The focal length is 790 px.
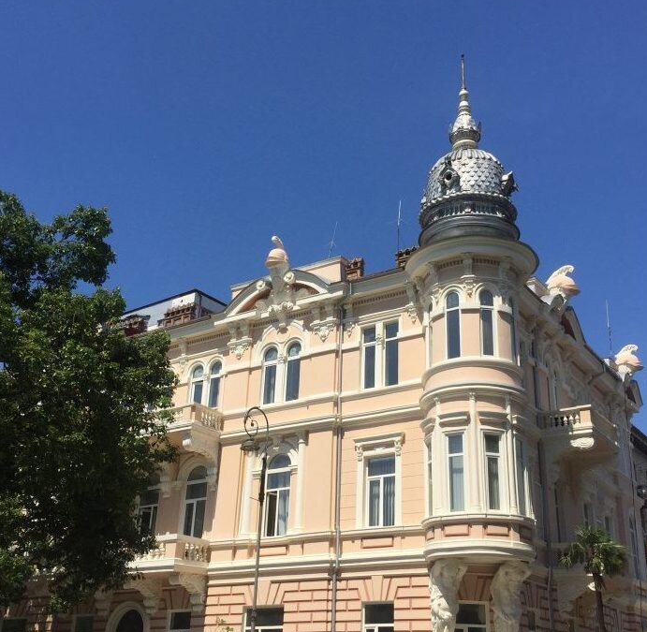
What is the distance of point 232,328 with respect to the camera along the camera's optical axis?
1257 inches

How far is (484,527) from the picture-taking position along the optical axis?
2273 cm

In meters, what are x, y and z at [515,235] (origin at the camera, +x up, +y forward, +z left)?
(2.82, 27.71, -6.72)

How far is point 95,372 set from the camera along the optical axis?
20435 millimetres

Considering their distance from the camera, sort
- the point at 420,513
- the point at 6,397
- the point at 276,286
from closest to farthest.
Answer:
the point at 6,397, the point at 420,513, the point at 276,286

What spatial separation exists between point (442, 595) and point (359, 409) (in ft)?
23.4

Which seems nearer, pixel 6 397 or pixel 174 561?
pixel 6 397

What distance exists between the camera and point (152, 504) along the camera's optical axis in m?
31.0

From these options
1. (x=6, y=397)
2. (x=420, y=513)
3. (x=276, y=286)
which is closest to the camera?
(x=6, y=397)

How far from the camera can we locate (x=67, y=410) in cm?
2003

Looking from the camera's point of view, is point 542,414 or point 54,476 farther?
point 542,414

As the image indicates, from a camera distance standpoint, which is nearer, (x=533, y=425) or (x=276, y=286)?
(x=533, y=425)

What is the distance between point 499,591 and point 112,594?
49.0 feet

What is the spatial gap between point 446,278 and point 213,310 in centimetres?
1582

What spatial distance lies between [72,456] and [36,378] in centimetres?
255

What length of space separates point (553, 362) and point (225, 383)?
12811mm

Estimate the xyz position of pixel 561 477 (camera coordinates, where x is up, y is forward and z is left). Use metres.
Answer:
(-5.68, 27.93, -8.34)

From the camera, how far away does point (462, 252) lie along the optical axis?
85.1ft

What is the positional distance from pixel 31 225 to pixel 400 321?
41.8ft

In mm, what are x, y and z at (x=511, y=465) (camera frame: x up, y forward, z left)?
(-4486, 23845, -5638)

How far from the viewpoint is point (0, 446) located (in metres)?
20.0

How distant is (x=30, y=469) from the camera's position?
2027 centimetres

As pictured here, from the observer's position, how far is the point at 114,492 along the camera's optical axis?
23.8m
